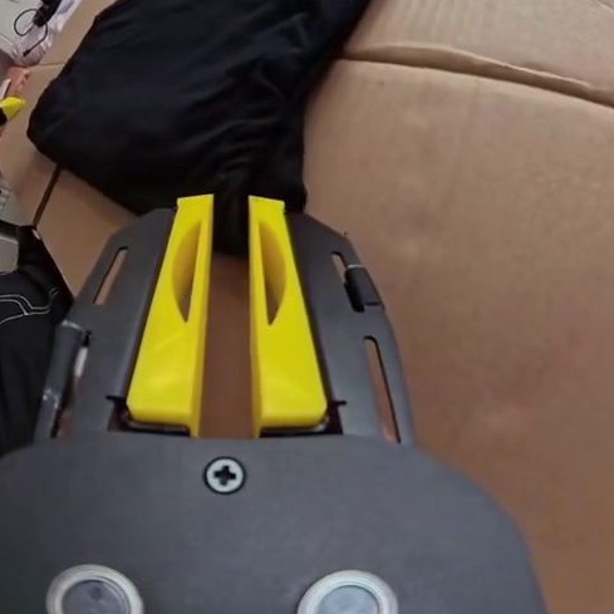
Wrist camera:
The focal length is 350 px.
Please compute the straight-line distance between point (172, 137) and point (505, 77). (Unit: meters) 0.288 m
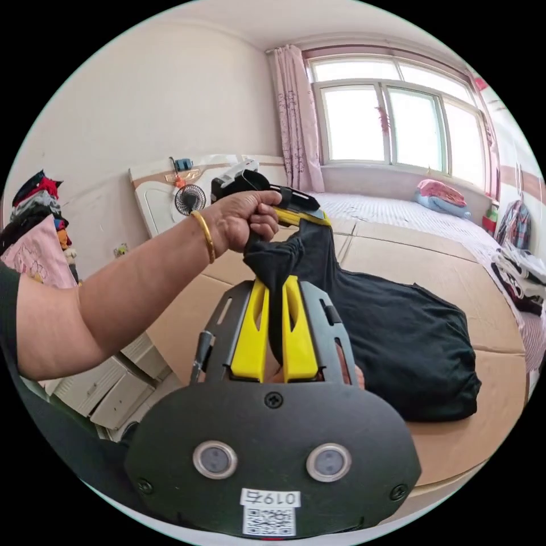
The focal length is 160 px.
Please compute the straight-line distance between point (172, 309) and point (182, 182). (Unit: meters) 1.445 m
